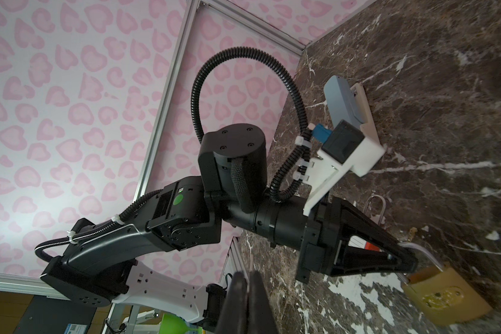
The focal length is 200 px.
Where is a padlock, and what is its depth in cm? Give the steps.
Pixel: (443, 295)
Edges: (416, 305), (453, 268)
Size in the image = √((453 − 416)² + (305 − 268)²) = 52 px
Actual size ≈ 4.7 cm
Depth = focal length × actual size / size in the image = 200 × 4.7 / 52 = 18.1 cm
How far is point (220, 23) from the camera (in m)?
0.696
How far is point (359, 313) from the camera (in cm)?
27.6
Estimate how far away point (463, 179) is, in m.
0.212
